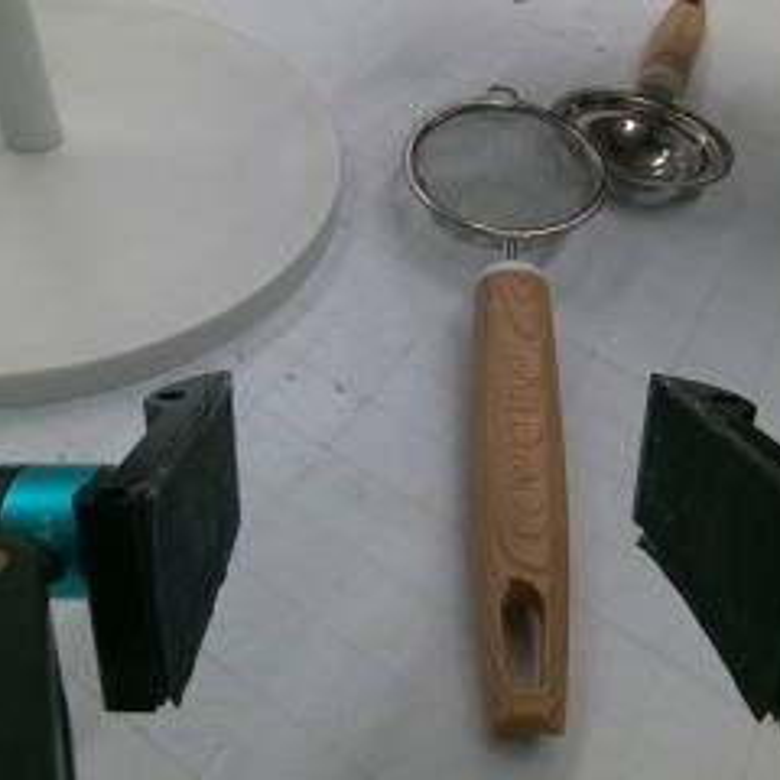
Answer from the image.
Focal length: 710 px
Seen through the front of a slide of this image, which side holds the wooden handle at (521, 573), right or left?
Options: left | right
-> right
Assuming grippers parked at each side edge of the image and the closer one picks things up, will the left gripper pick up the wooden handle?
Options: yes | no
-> no
